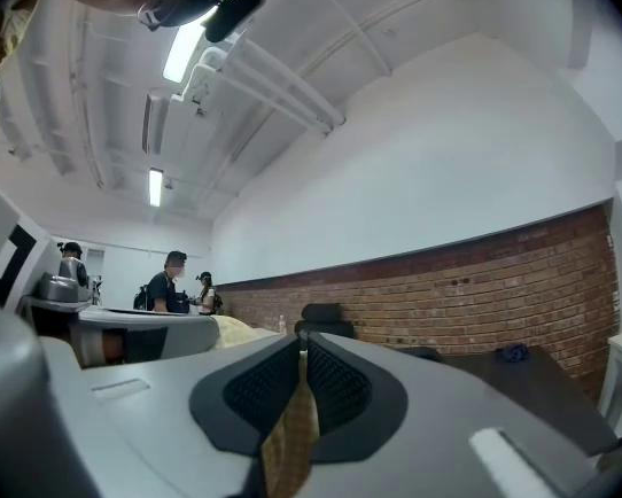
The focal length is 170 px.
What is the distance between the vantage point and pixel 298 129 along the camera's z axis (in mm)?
1803

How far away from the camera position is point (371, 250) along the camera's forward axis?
116.1cm

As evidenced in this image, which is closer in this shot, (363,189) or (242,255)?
(363,189)

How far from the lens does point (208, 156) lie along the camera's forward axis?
2148 mm

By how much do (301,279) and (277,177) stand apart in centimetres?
133.8

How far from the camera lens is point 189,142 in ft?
4.558

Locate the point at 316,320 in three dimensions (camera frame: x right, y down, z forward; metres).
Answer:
(0.044, 0.590, 1.357)

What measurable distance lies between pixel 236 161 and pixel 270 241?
1.310m

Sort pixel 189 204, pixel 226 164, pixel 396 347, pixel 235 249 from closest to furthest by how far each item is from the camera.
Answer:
pixel 396 347 < pixel 226 164 < pixel 235 249 < pixel 189 204

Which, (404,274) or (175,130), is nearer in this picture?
(404,274)

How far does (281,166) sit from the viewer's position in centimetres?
207.7

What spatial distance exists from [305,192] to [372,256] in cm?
95.6

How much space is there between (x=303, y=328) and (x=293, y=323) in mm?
409

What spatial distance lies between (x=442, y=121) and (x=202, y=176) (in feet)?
10.593

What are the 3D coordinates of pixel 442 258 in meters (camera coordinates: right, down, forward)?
(0.810, 0.061, 0.919)

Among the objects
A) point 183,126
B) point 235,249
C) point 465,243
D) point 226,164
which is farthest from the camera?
point 235,249

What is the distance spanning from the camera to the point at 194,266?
3.501m

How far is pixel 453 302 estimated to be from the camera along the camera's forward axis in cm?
83.6

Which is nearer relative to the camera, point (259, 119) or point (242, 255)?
point (259, 119)

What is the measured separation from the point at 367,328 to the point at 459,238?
87.3 centimetres

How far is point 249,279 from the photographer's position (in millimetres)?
2331

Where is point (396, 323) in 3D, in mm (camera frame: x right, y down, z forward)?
(585, 506, 1062)

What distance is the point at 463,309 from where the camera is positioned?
79.1cm
